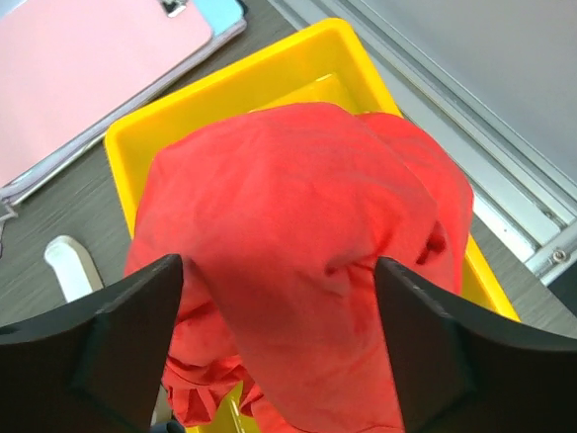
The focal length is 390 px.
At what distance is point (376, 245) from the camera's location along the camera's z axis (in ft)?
0.55

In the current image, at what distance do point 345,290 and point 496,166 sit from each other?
0.939 ft

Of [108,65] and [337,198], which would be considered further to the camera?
[108,65]

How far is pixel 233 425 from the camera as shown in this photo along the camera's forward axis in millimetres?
317

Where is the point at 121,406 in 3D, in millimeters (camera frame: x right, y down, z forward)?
(-41, 47, 94)

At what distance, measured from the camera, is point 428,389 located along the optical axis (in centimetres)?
9.4

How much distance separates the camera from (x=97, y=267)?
0.39 meters

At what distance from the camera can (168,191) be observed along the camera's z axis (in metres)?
0.17

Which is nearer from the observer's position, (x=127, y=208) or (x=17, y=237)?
(x=127, y=208)

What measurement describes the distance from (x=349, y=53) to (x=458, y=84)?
0.14 metres

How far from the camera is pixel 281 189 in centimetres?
16.0

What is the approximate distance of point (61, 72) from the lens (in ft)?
1.44

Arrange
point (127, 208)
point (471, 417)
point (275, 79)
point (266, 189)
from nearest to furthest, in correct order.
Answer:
point (471, 417) → point (266, 189) → point (127, 208) → point (275, 79)

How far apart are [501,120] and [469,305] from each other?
0.35 meters

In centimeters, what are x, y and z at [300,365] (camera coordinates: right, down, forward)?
(0.5, 6.4, 16.6)

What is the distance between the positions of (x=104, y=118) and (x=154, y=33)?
0.358 ft

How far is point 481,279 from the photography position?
26.6cm

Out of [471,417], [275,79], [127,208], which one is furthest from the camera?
[275,79]

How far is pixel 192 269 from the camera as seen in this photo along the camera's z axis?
157 mm

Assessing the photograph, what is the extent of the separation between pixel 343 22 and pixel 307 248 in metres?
0.27

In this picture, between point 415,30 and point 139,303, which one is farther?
point 415,30

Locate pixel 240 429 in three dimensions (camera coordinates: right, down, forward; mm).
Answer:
(-40, 178, 319)

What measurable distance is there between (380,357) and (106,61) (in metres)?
0.42
